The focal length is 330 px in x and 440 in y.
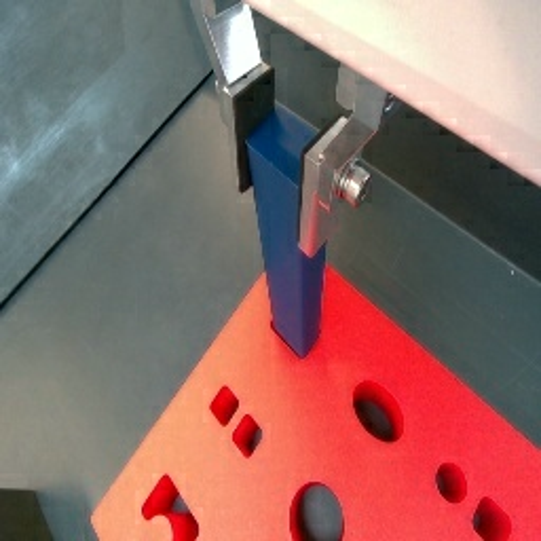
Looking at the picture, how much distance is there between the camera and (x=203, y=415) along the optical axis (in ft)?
0.822

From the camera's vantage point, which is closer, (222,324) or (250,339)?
(250,339)

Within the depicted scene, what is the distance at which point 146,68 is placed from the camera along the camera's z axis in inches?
17.04

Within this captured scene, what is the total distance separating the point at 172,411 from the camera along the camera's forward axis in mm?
256

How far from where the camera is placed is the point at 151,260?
1.215 ft

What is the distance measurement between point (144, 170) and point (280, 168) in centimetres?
34.2

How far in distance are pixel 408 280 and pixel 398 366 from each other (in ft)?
0.309

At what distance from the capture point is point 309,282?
6.95 inches

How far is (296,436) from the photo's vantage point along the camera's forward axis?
23.3 centimetres

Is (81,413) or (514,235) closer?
(514,235)

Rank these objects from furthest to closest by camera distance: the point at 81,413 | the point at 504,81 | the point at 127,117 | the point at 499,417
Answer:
the point at 127,117 > the point at 81,413 > the point at 499,417 > the point at 504,81

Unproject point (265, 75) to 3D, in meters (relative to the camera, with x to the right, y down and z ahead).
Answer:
(0.000, -0.056, 0.126)

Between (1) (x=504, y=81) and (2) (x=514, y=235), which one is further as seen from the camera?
(2) (x=514, y=235)

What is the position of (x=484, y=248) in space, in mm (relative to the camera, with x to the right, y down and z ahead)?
(207, -15, 307)

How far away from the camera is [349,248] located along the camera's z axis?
1.089 feet

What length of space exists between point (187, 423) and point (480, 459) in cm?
20.1

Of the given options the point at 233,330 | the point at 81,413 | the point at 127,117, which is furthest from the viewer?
the point at 127,117

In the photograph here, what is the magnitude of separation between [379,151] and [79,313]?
1.154ft

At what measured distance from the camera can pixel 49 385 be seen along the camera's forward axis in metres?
0.338

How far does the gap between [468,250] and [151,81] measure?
0.405m

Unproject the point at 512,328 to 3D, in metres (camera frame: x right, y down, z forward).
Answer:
(0.211, 0.037, 0.278)

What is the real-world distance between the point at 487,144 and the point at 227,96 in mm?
86

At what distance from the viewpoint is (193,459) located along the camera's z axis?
9.46 inches
